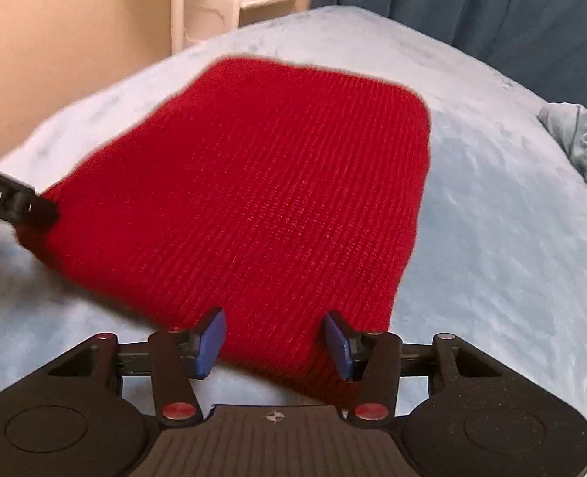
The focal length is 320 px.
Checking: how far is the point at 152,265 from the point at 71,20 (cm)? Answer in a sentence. distance from the point at 152,265 to the point at 71,20 is roughly 86.8 cm
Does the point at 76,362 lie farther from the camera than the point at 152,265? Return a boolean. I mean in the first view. false
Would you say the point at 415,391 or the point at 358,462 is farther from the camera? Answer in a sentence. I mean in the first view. Between the point at 358,462 and the point at 415,391, the one that lies farther from the camera is the point at 415,391.
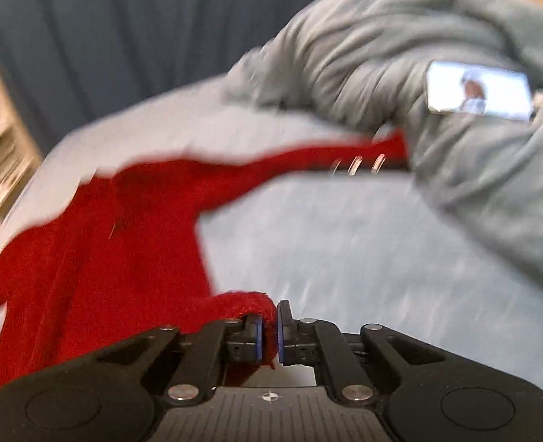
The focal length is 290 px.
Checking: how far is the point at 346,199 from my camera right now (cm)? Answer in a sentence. The point at 346,199 is at a depth of 42.3 cm.
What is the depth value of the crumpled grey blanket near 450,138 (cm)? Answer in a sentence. The crumpled grey blanket near 450,138 has a depth from the camera of 35.3 cm.
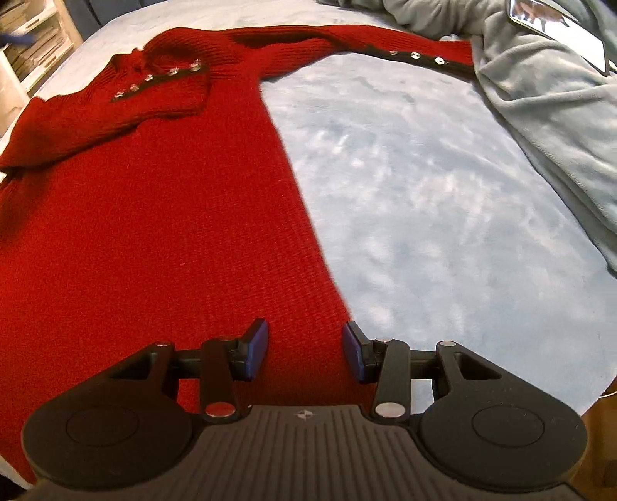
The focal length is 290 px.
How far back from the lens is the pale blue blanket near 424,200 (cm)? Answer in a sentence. The distance from the camera to the pale blue blanket near 424,200 is 22.4 cm.
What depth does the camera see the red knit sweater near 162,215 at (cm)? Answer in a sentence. In this image, the depth of the red knit sweater near 162,215 is roughly 20.6 cm.
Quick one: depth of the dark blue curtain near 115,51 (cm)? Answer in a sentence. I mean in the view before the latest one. Seen from the camera, the dark blue curtain near 115,51 lies at a depth of 98.5 cm.
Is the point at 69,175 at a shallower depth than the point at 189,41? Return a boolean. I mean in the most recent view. true
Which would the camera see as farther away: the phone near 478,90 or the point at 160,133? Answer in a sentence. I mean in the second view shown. Of the phone near 478,90 and the point at 160,133, the more remote from the camera is the point at 160,133.
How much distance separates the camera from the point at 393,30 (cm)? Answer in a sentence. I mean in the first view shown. The point at 393,30 lies at roughly 93.7 cm from the camera.
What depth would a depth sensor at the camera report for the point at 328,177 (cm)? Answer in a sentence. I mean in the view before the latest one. Measured from the camera, the point at 328,177 is 47.3 cm away.
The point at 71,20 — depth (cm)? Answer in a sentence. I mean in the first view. The estimated depth of the point at 71,20 from the camera is 55.8 cm.
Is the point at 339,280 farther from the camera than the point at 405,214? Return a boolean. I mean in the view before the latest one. false
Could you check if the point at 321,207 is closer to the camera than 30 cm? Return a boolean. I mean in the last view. true
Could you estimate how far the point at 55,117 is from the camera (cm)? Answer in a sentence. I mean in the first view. The point at 55,117 appears at a camera distance of 33.2 cm.
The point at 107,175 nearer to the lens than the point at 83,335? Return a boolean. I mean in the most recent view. false
